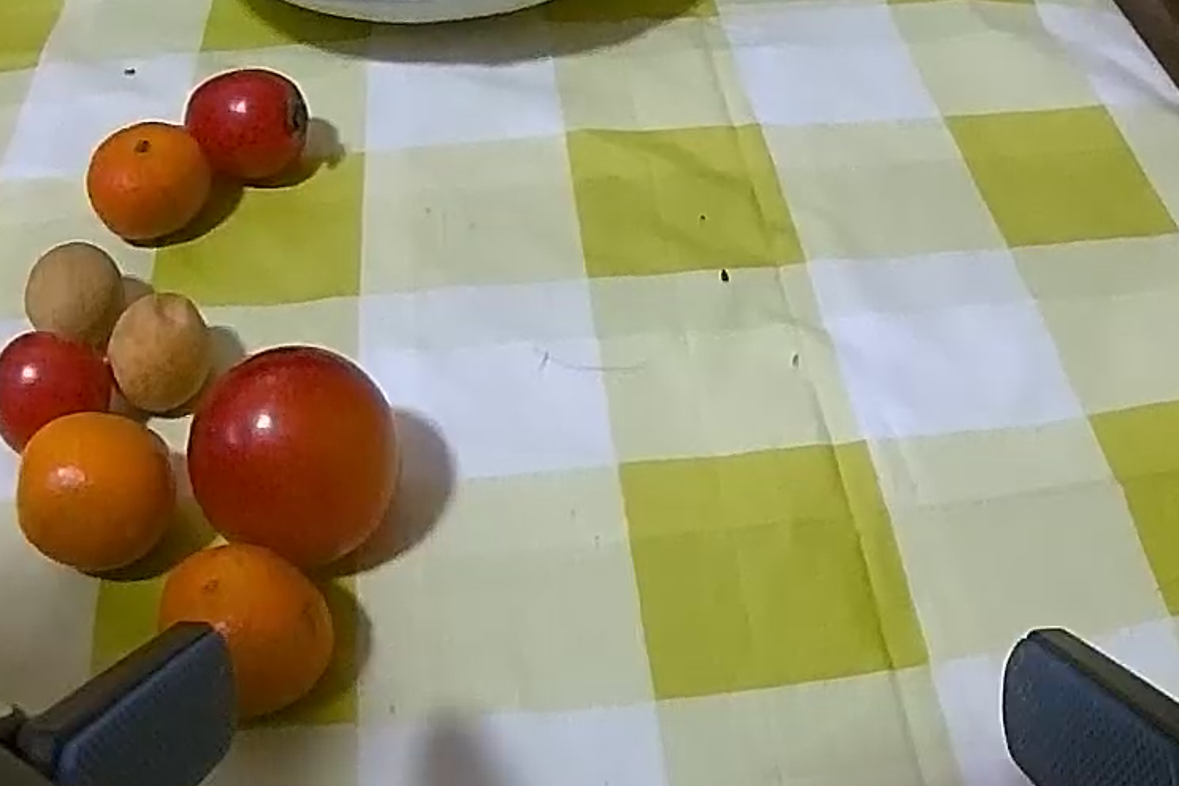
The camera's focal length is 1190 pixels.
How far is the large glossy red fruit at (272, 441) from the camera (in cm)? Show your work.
Actual span ≈ 4.1 cm
Opposite edges: (196, 411), (393, 490)
Span in the image = √((393 − 196)² + (490 − 411)²) = 212 px
Depth = focal length × actual span ÷ span in the image = 1190 × 4.1 ÷ 212 = 23.0 cm
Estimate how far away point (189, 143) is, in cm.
28.8
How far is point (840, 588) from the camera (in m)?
0.235
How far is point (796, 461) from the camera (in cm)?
25.6
